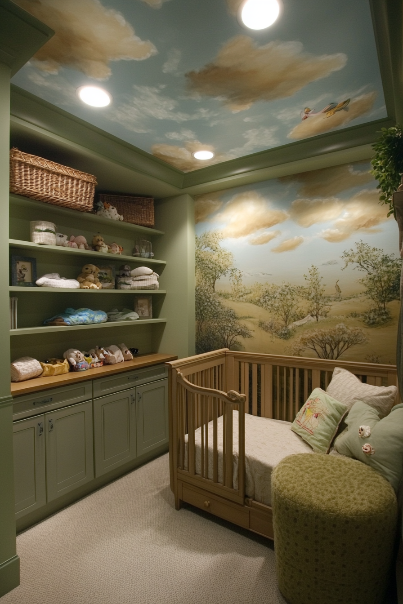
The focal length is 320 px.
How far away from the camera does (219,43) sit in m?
1.57

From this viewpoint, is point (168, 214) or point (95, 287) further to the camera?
point (168, 214)

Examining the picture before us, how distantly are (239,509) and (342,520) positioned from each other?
32.8 inches

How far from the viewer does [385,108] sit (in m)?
2.09

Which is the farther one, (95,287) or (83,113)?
(95,287)

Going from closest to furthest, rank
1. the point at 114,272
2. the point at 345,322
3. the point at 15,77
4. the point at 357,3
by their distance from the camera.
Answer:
the point at 357,3 < the point at 15,77 < the point at 345,322 < the point at 114,272

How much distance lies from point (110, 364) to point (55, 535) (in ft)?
4.02

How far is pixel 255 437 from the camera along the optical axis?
227cm

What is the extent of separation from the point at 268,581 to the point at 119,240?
288 cm

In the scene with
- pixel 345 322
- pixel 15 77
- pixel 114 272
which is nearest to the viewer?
pixel 15 77

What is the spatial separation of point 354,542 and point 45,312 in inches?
97.0

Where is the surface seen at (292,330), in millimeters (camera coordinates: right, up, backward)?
(789, -253, -2822)

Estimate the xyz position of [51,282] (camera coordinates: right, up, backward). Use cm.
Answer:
(-111, 14, -240)

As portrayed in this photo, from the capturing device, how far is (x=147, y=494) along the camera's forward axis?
2.48 meters

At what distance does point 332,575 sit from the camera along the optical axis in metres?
1.39

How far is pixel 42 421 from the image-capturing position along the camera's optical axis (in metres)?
2.14

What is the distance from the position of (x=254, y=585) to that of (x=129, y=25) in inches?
110

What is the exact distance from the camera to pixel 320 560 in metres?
1.40

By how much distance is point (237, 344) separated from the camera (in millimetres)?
3150

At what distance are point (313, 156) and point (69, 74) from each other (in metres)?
1.75

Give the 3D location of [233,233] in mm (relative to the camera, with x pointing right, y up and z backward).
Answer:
(313, 662, -3150)

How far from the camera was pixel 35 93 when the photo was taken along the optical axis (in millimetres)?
1958

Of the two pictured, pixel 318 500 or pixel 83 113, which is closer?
pixel 318 500
